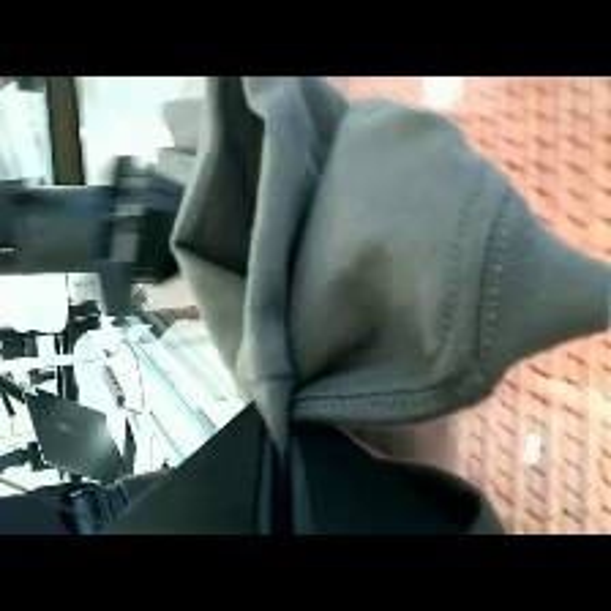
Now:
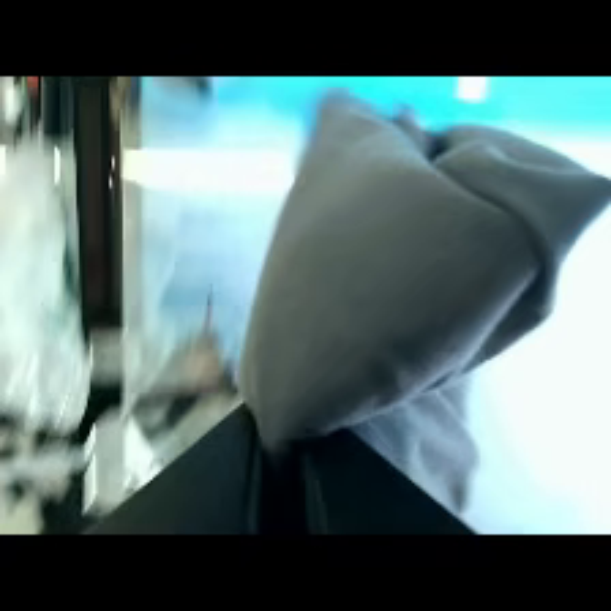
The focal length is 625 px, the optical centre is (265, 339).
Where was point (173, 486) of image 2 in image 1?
on the gripper
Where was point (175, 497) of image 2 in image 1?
on the gripper
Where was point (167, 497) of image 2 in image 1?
on the gripper
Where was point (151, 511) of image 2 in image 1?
on the gripper
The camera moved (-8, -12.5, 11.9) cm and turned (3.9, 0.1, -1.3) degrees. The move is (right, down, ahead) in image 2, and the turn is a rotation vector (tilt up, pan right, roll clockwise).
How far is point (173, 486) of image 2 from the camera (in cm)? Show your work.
Match in image 1: it moves with the camera, so can't triangulate
Depth: about 14.3 cm
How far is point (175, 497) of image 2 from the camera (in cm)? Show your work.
Match in image 1: it moves with the camera, so can't triangulate
Depth: about 13.8 cm
